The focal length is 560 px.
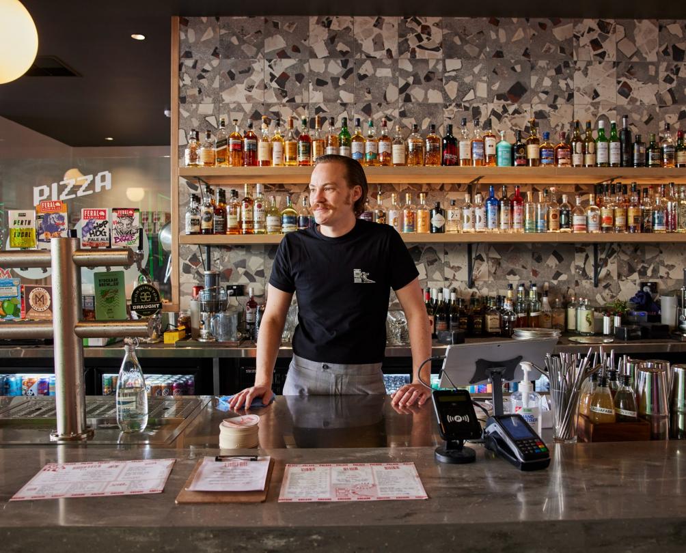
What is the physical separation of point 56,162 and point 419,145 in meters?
3.62

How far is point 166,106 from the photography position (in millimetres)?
6145

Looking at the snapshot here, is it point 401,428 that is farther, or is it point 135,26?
point 135,26

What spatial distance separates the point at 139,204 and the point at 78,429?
389cm

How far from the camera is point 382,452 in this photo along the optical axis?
4.30 feet

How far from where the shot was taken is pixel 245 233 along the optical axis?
3803mm

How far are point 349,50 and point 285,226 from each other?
139 centimetres

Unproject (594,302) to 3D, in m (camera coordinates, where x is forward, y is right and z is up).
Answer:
(4.15, 1.86, -0.19)

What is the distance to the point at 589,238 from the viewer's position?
3.74 metres

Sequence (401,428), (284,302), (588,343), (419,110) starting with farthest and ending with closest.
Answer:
(419,110)
(588,343)
(284,302)
(401,428)

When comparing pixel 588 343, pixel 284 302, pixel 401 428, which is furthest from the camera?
pixel 588 343

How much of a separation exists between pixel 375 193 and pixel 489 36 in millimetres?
1414

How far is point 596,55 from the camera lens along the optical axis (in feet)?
13.5

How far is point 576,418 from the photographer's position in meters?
1.47

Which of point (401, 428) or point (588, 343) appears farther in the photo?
point (588, 343)

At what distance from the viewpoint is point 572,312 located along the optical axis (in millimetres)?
3926

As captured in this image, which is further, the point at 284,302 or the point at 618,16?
the point at 618,16

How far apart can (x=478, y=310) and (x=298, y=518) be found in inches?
124

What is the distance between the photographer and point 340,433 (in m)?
1.51

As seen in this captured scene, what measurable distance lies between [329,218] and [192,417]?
3.09 feet

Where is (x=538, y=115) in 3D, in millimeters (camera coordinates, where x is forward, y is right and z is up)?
(4078, 1418, 1174)

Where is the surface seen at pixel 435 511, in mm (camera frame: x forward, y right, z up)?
(994, 164, -416)

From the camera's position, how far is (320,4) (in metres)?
3.83
